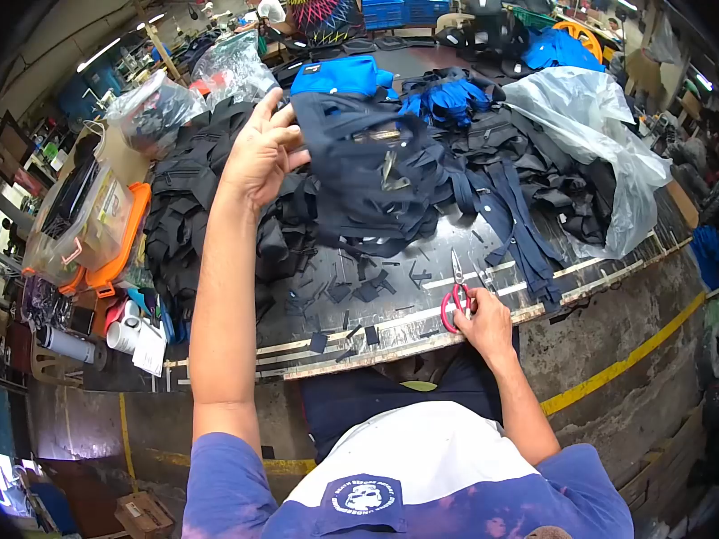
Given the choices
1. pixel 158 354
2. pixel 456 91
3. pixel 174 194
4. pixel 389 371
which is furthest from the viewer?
pixel 389 371

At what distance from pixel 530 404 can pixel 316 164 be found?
0.49m

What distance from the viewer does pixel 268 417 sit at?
3.813 feet

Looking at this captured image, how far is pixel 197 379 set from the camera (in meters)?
0.28

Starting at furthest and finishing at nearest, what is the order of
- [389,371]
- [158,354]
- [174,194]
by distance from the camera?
[389,371], [158,354], [174,194]

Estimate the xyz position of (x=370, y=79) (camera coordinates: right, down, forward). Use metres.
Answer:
(0.032, -0.561, 0.666)

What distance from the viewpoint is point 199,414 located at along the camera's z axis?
26.6 centimetres

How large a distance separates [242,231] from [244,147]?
0.10 meters

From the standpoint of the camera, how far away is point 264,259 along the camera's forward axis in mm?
559

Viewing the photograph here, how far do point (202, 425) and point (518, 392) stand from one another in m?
0.47

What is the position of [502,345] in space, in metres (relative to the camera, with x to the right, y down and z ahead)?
(0.247, 0.129, 0.417)

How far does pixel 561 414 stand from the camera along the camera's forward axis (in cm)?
91.5

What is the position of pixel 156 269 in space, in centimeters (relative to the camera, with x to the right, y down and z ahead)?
(-51.5, -0.7, 55.8)

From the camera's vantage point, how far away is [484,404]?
0.50 meters

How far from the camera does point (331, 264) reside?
0.63m

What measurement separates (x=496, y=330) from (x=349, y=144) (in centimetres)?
37.8

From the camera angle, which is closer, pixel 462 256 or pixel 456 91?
pixel 462 256

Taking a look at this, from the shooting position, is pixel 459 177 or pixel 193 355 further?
pixel 459 177

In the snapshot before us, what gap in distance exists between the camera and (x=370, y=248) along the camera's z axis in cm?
49.1

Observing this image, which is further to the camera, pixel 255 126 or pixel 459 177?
pixel 459 177

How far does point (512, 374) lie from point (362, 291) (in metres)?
0.35

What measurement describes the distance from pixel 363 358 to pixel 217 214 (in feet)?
1.27

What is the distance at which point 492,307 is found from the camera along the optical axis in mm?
443
